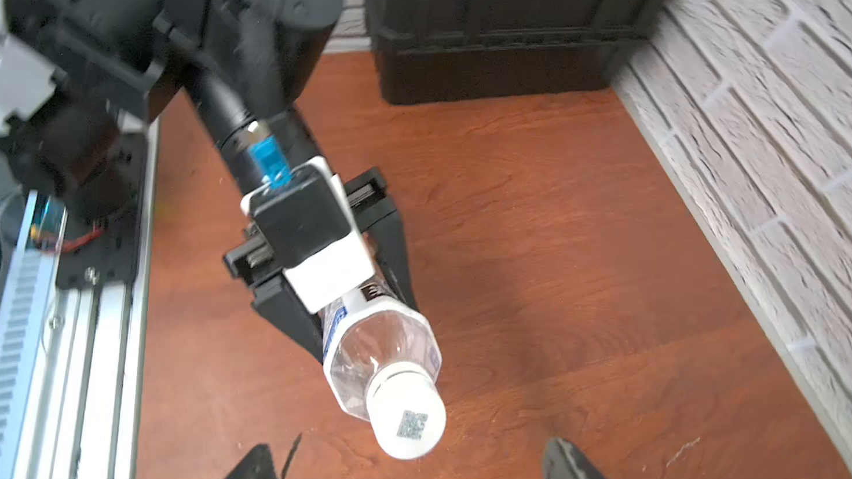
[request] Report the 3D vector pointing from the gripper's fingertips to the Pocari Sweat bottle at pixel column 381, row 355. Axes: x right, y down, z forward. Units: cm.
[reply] (-1.5, -0.6, 7.3)
